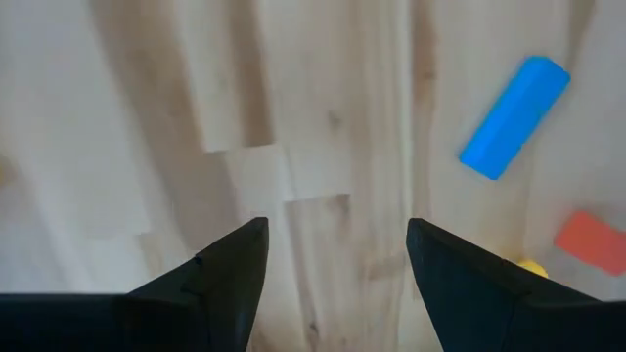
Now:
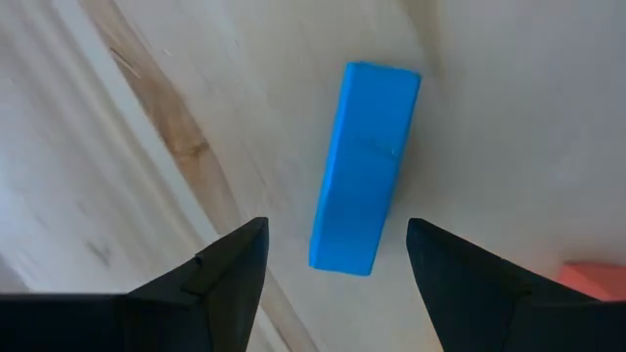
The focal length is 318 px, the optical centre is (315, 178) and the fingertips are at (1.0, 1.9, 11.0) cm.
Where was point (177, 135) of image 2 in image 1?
[420, 62]
